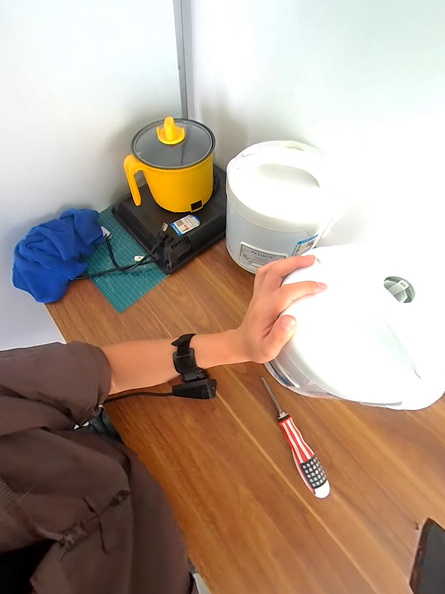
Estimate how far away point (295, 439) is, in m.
0.34
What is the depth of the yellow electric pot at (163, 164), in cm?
47.5
